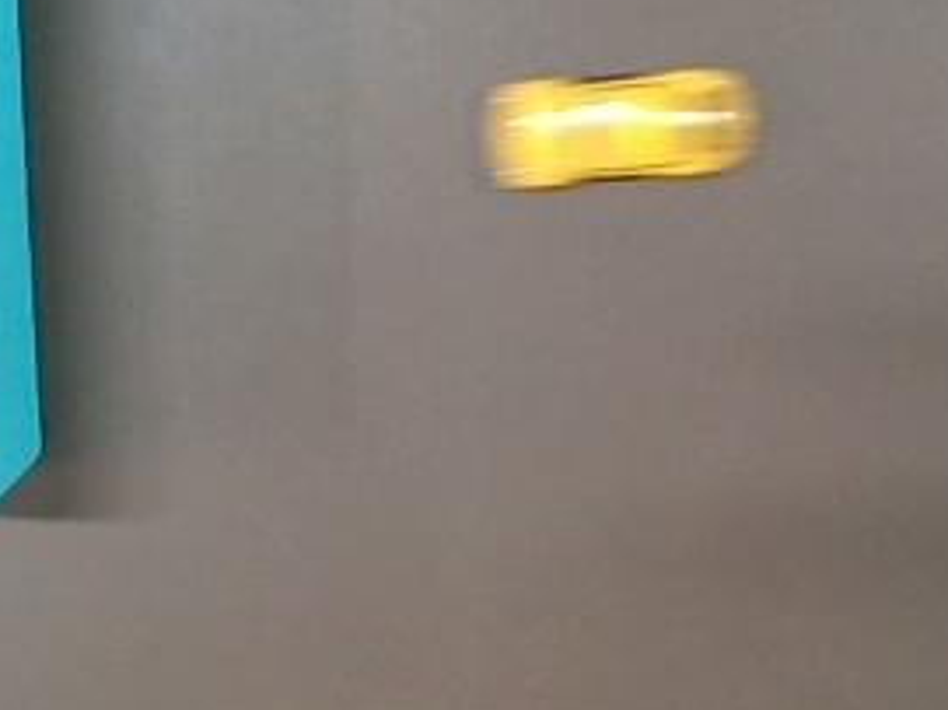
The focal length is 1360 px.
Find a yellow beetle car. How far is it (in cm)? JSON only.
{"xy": [680, 124], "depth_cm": 62.3}
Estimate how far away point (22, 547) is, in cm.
68.6
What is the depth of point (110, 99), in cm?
63.1
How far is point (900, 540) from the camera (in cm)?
66.6
